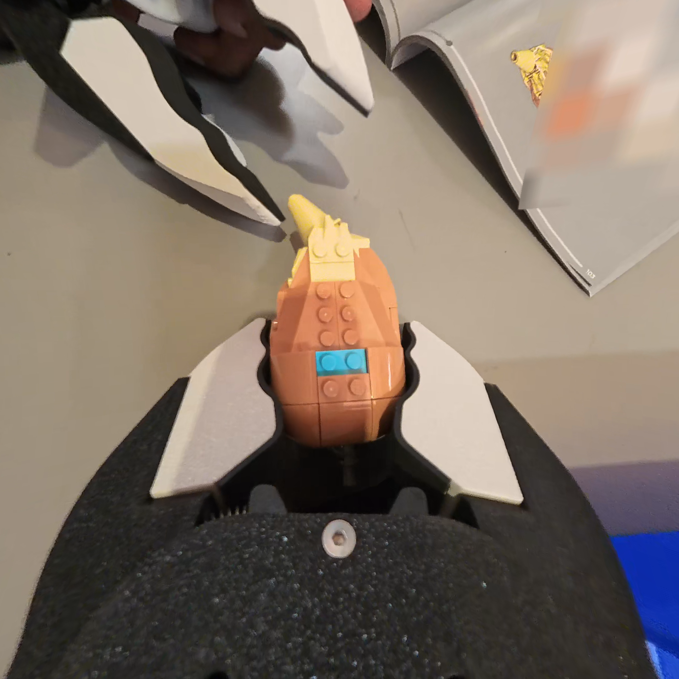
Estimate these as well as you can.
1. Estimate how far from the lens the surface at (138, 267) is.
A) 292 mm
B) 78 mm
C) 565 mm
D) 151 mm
D)
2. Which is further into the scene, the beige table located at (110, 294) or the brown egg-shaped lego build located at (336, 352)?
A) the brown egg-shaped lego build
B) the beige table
B)
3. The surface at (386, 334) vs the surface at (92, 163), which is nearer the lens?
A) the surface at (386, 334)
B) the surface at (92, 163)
A)
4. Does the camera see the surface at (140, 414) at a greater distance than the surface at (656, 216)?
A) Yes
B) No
B)
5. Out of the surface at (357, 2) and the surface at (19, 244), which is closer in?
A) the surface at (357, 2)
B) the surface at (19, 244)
A)
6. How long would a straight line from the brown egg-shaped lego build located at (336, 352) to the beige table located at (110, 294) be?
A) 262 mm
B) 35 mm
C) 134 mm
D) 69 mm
C)
